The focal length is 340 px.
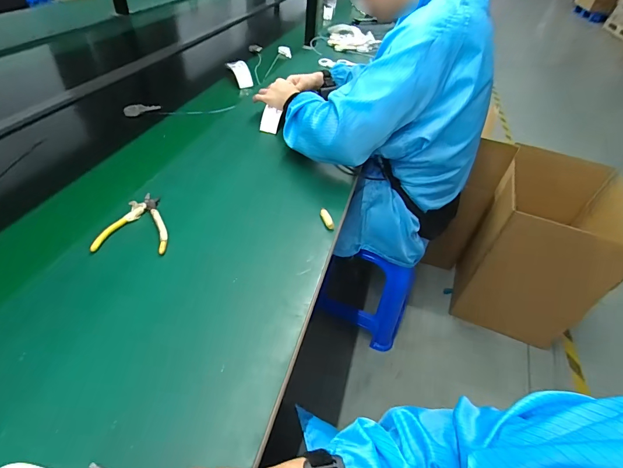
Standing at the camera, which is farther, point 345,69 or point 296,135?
point 345,69

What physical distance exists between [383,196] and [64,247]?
69.2cm

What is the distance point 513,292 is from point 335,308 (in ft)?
3.41

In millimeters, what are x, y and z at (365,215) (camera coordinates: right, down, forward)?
(146, -52, 923)

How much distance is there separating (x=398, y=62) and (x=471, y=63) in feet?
0.51

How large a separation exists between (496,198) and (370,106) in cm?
88.5

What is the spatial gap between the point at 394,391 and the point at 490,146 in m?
0.99

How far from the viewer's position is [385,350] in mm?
1269

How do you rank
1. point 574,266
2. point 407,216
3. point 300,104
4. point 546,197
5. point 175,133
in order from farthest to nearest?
1. point 546,197
2. point 574,266
3. point 407,216
4. point 175,133
5. point 300,104

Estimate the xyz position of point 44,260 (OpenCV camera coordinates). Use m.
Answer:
(-0.394, 0.039, 0.498)

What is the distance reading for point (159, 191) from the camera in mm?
652

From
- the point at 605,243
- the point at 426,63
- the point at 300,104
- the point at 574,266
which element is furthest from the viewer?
the point at 574,266

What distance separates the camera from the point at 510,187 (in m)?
1.20

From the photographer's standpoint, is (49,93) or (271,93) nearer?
(271,93)

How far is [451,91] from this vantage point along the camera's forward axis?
679 mm

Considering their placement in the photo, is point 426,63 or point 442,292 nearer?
point 426,63

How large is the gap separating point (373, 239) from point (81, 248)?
2.289 ft

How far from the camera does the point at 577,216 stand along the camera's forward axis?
4.665 feet

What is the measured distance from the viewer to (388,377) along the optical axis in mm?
1234

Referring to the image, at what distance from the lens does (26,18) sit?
1.46 meters

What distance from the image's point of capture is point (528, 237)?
150.9cm

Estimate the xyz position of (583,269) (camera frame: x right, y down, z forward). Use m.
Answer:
(1.009, 0.132, 1.255)

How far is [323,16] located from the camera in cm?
185.0
